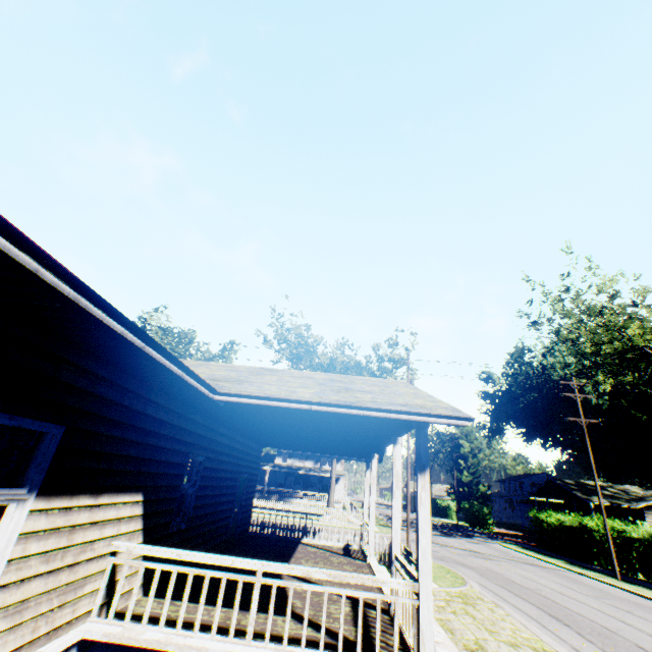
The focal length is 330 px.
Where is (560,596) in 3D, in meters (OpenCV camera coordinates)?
(10.00, 11.52, 13.88)

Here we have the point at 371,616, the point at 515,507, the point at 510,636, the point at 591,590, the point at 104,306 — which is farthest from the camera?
the point at 515,507

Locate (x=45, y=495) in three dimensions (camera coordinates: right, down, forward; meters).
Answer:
(-3.36, 2.03, 3.90)

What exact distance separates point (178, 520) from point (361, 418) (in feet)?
39.9

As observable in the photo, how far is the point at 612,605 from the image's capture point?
43.9 feet

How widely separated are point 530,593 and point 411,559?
6293 mm

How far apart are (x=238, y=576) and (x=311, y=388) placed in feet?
11.1

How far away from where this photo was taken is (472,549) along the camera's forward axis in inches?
952

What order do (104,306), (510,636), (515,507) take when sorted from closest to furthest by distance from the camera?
(104,306)
(510,636)
(515,507)

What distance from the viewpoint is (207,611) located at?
580cm

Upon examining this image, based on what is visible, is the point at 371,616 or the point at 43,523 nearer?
the point at 43,523

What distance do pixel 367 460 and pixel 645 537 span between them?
747 inches

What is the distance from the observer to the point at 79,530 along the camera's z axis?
14.7ft

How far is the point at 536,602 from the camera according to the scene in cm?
1252

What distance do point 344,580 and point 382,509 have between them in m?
63.2

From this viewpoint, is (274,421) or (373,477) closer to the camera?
(274,421)

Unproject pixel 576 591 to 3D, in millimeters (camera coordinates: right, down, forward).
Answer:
(11604, 12313, 15125)

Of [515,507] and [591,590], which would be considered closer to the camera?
[591,590]

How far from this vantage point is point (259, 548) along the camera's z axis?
11.3m

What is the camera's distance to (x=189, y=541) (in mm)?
8094

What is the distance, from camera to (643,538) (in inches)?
811

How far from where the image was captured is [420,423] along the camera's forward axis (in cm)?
583

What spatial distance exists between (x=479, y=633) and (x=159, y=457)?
973 cm
